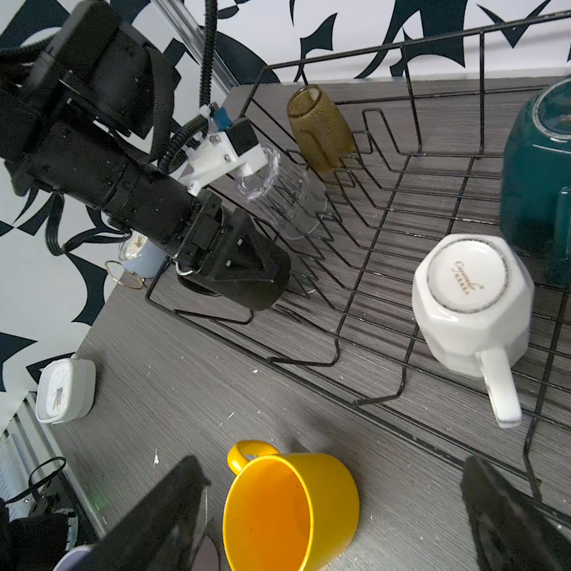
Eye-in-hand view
**Question:** If the yellow mug located at <292, 508> is tapped gently on its left side as the camera sees it, so it shifts a bit, are the cream mug located at <473, 288> and the yellow mug located at <292, 508> further apart or closer together afterwards?
**Answer:** Closer together.

**Question:** Moving the yellow mug located at <292, 508> and the cream mug located at <473, 288> only sideways so that one eclipses the other as seen from the camera, which gets eclipsed, the yellow mug located at <292, 508> or the cream mug located at <473, 288>?
**Answer:** The yellow mug.

**Question:** To centre the cream mug located at <473, 288> in a zoomed-in view, which direction should the view window pan, right or left?
**Answer:** Right.

**Question:** Using top-left origin pixel coordinates, which of the cream mug located at <473, 288> or the yellow mug located at <292, 508> has the maximum vertical coordinate?
**Answer:** The yellow mug.

**Question:** Suppose the cream mug located at <473, 288> and the yellow mug located at <292, 508> were aligned directly in front of the lens, one behind the other. Which would hide the other, the yellow mug located at <292, 508> or the cream mug located at <473, 288>?
**Answer:** The cream mug.

